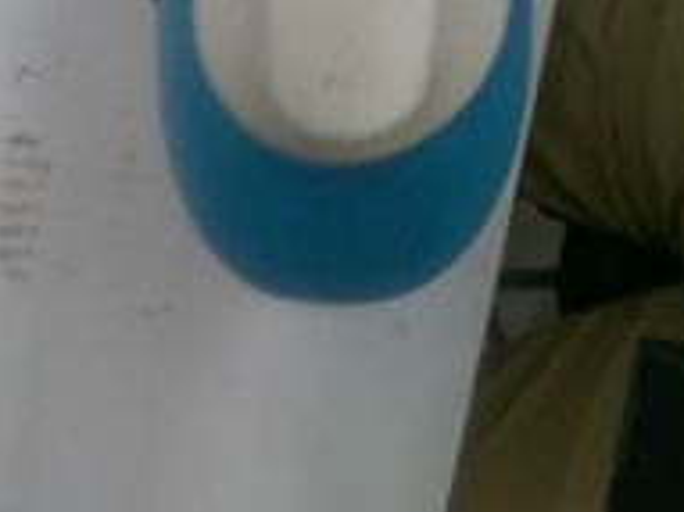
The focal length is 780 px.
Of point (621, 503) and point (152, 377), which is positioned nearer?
point (621, 503)

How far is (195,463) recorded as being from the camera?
1.234 ft

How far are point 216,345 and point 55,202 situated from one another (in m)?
0.107

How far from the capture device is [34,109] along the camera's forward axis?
367 mm

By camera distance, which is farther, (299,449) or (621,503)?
(299,449)

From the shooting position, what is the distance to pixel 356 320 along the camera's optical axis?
1.259 ft

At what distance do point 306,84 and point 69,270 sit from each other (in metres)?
0.316

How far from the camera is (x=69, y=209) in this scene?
36.9 cm

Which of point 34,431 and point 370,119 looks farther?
point 34,431

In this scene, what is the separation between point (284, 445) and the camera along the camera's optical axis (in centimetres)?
38.1

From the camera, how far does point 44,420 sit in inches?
14.48

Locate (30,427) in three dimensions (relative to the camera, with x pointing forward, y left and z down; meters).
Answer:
(0.367, 0.156, 0.087)

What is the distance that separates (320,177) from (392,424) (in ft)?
0.991

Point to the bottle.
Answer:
[342, 166]

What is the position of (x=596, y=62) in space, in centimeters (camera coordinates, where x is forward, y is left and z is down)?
(52.4, -15.0, -11.6)

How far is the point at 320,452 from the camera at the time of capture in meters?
0.383

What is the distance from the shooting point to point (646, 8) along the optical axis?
1.699ft

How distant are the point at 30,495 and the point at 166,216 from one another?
159mm
